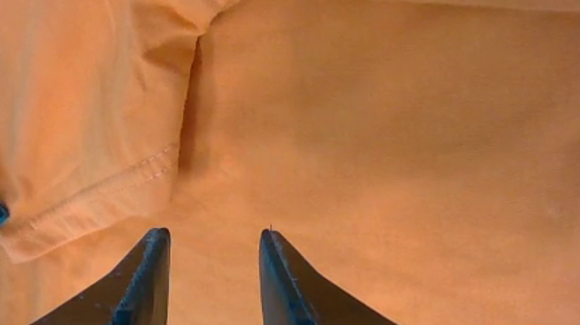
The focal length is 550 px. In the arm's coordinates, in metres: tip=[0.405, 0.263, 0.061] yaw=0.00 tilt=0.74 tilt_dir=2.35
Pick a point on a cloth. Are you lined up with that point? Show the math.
Cloth: at (377, 45)
Spot straight below the gripper: (290, 185)
Gap right in the picture: about 0.026 m
Gap up in the picture: about 0.048 m
Picture right, in the arm's axes = (cos(yaw), sin(yaw)) = (cos(0.00), sin(0.00)) = (1.000, 0.000)
Picture up, in the arm's axes = (-sin(yaw), cos(yaw)) = (0.000, 1.000)
Move = gap right * picture right + gap up * picture up = 0.026 * (1.000, 0.000) + 0.048 * (0.000, 1.000) = (0.026, 0.048) m
Target = tip + move = (0.405, 0.263) + (0.026, 0.048) = (0.431, 0.311) m
Distance to move = sqrt(0.026^2 + 0.048^2) = 0.055 m
Lined up (within 0.02 m)? 0.055 >= 0.02, so no
